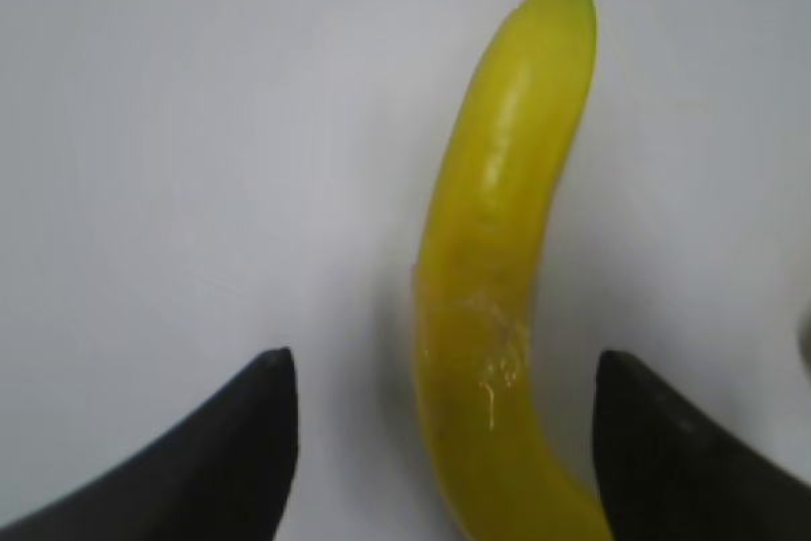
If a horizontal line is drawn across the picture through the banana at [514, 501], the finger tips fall above it.
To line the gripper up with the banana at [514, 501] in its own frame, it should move 1.8 cm to the right and 4.4 cm down.
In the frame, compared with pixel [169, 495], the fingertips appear higher.
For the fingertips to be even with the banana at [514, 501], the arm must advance 2.6 cm.
